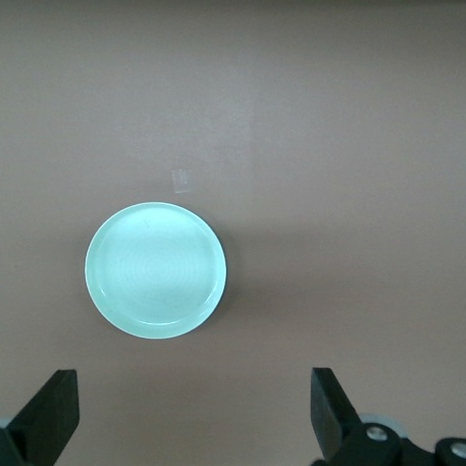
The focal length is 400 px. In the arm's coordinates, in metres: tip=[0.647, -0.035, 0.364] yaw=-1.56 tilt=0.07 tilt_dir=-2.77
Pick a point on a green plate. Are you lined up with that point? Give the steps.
Green plate: pixel (156, 258)
Where the gripper would land: (204, 232)
Offset right in the picture ≈ -0.065 m
Offset up in the picture ≈ -0.035 m
Picture right, in the arm's axes = (cos(yaw), sin(yaw)) = (cos(-1.56), sin(-1.56)) = (0.011, -1.000)
Picture up, in the arm's axes = (-sin(yaw), cos(yaw)) = (1.000, 0.011)
Move = offset right * picture right + offset up * picture up = -0.065 * (0.011, -1.000) + (-0.035) * (1.000, 0.011) = (-0.036, 0.065) m
Target = tip + move = (0.647, -0.035) + (-0.036, 0.065) = (0.611, 0.030) m
Distance to move = sqrt((-0.036)^2 + 0.065^2) = 0.074 m
Lined up (within 0.02 m)? 0.074 >= 0.02, so no
